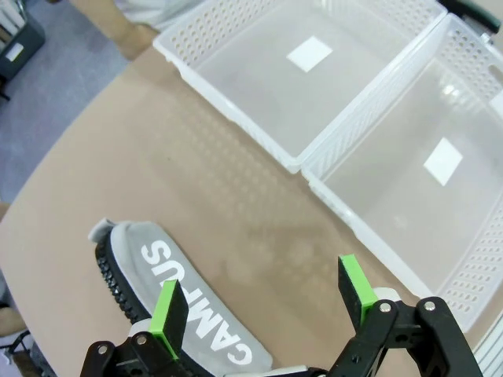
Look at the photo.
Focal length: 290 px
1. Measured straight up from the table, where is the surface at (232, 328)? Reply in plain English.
It's 0.017 metres up.
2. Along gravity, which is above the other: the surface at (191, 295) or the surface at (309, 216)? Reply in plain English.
The surface at (191, 295) is higher.
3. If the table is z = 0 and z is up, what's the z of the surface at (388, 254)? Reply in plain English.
It's 0.072 metres up.
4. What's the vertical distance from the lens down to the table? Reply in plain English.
It's 0.293 metres up.
